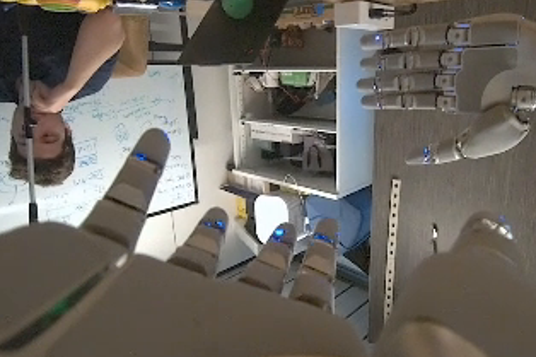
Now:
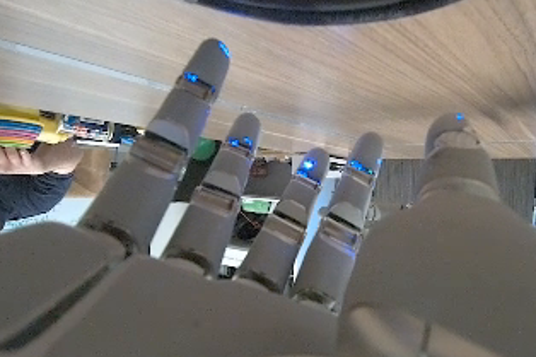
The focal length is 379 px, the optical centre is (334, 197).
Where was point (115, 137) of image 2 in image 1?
out of view
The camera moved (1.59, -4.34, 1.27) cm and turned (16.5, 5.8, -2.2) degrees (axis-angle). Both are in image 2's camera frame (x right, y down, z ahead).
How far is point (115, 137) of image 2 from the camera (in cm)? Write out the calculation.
Same point in image 1: out of view, so can't triangulate
Depth by eye ~ 73.0 cm
